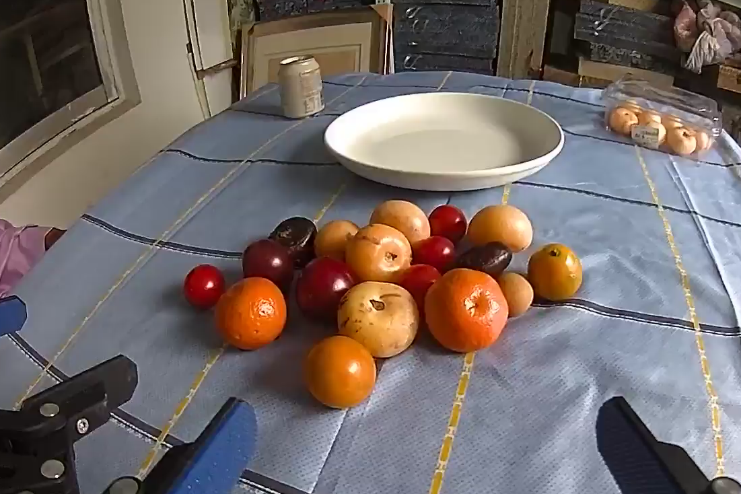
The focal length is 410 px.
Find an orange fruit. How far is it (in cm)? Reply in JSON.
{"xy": [466, 309], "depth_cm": 22.8}
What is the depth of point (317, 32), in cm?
131.5
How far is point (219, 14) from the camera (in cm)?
127.8
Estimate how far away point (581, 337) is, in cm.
25.3
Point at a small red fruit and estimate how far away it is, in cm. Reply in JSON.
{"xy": [204, 285], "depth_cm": 26.7}
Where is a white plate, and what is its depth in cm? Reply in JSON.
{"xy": [425, 139], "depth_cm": 46.9}
